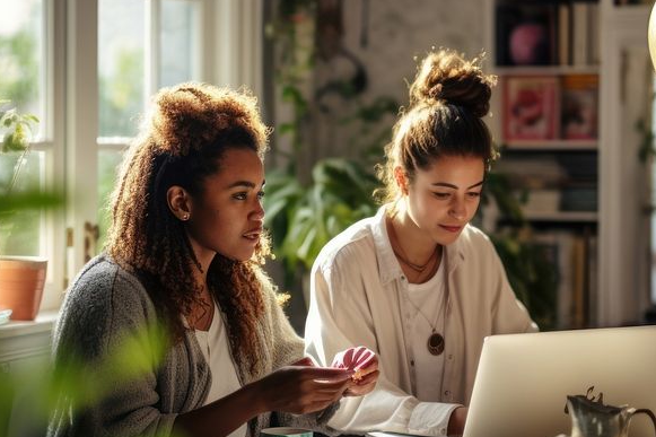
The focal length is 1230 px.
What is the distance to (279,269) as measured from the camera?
469 centimetres

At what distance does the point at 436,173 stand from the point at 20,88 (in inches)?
54.0

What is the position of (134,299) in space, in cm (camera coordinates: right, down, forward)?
(-34, 14, 219)

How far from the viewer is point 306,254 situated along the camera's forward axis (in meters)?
4.13

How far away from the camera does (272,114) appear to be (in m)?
4.74

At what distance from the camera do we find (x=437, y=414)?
7.74ft

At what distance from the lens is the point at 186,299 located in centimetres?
231

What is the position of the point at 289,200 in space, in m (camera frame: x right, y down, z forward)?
(-0.13, -0.06, 4.30)

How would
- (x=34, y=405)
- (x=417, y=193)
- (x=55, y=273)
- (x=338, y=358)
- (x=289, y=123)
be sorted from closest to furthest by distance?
(x=34, y=405) < (x=338, y=358) < (x=417, y=193) < (x=55, y=273) < (x=289, y=123)

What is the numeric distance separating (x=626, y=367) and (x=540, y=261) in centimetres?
246

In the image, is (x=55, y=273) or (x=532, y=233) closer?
(x=55, y=273)

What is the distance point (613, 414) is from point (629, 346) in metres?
0.25

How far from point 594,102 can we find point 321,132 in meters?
1.11

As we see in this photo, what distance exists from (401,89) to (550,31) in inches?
25.7

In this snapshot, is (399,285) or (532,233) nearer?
(399,285)

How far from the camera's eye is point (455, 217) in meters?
2.75

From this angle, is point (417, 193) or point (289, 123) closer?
point (417, 193)

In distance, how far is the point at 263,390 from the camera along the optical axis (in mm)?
2097

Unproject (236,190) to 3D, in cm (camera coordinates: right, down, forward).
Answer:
(-17, -5, 236)

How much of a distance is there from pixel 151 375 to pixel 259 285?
46cm

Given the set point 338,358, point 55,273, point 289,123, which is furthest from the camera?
point 289,123

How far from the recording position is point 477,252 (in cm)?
294

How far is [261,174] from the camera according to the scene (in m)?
2.41
